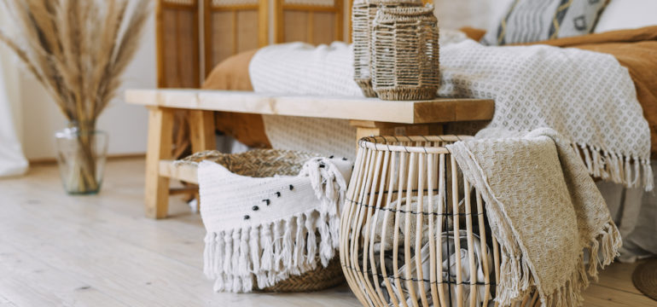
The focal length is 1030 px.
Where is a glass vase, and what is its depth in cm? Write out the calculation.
Location: (81, 158)
Opposite edges: (79, 125), (83, 194)
Size in the image = sqrt((83 - 79)**2 + (194 - 125)**2) = 69 px
True size ~ 28.5 cm
Depth = focal length * true size / size in the image = 1030 * 28.5 / 69 = 425.4 cm
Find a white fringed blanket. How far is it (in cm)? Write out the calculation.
Location: (498, 78)
Opposite edges: (249, 71), (642, 112)
Size in the image = sqrt((642 - 249)**2 + (112 - 71)**2) = 395 px
True size ~ 114.2 cm
Depth = focal length * true size / size in the image = 1030 * 114.2 / 395 = 297.8 cm
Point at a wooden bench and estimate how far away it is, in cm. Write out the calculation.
Location: (276, 105)
Opposite edges: (148, 136), (491, 102)
Size in the image = sqrt((491 - 148)**2 + (136 - 102)**2) = 345 px
True size ~ 104.1 cm
Depth = focal length * true size / size in the image = 1030 * 104.1 / 345 = 310.8 cm
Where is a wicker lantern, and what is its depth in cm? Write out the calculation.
Location: (405, 54)
Opposite edges: (405, 99), (406, 7)
Size in the image = sqrt((406 - 405)**2 + (99 - 7)**2) = 92 px
True size ~ 24.8 cm
Depth = focal length * true size / size in the image = 1030 * 24.8 / 92 = 277.7 cm
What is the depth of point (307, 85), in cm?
341.5
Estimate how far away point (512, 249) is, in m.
2.35
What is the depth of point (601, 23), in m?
4.28
